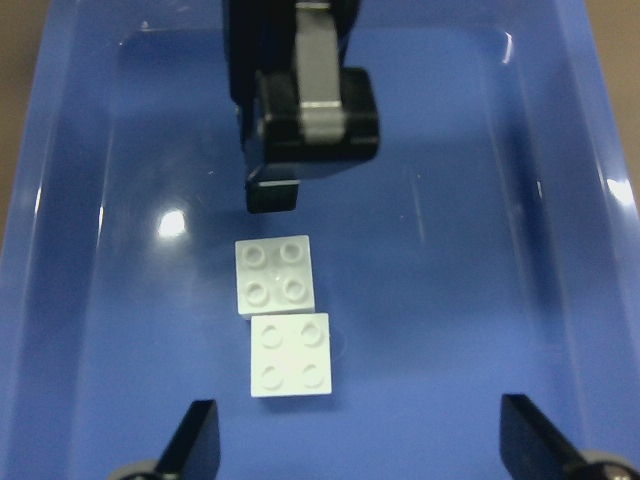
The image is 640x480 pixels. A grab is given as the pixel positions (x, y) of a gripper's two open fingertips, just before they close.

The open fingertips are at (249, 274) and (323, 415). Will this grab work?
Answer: No

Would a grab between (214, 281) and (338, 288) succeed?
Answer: Yes

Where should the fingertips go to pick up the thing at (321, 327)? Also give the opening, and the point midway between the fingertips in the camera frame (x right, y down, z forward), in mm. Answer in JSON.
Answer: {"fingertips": [[219, 324], [349, 309]], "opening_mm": 58, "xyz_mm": [-17, 34, 208]}

